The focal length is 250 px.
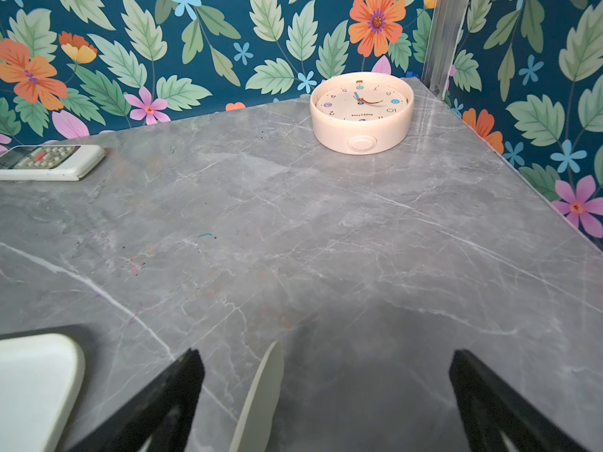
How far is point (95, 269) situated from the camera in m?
0.243

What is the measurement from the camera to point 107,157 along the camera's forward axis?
359 millimetres

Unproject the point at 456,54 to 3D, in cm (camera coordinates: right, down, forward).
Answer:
(24.8, -25.7, 37.6)

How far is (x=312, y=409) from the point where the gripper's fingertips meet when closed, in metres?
0.077

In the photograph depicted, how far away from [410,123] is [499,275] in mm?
187

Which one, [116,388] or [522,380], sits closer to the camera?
[522,380]

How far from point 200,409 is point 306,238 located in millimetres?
132

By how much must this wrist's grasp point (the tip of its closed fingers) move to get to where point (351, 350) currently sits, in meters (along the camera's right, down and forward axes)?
(0.026, 0.028, 0.071)

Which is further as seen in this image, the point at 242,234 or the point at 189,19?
the point at 189,19

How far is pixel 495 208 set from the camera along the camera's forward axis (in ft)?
0.704

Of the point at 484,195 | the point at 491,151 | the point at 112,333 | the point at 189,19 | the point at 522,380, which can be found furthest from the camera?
the point at 189,19

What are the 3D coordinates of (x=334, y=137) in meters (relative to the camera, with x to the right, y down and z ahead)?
(0.039, -0.094, 0.282)

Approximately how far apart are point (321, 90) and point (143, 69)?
0.268 m

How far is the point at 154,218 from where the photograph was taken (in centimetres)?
27.4

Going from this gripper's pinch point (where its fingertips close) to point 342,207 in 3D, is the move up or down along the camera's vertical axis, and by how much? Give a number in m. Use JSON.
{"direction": "up", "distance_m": 0.065}

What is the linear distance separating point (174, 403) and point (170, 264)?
0.168 m

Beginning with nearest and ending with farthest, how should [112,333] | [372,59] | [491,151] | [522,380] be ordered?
[522,380]
[112,333]
[491,151]
[372,59]

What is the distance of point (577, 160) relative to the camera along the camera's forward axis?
231 mm

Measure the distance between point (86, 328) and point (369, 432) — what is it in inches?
8.35

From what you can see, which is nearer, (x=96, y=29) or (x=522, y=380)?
(x=522, y=380)

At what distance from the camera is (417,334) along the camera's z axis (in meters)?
0.164

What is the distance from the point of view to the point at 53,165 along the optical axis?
331 mm

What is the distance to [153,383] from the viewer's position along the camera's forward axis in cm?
7.7

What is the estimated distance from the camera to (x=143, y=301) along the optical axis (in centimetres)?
21.5

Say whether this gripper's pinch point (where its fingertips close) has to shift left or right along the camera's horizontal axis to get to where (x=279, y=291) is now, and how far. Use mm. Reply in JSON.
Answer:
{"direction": "left", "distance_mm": 24}

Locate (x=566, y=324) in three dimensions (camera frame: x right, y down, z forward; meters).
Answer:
(0.173, 0.060, 0.151)

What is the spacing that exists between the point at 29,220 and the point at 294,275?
30.1cm
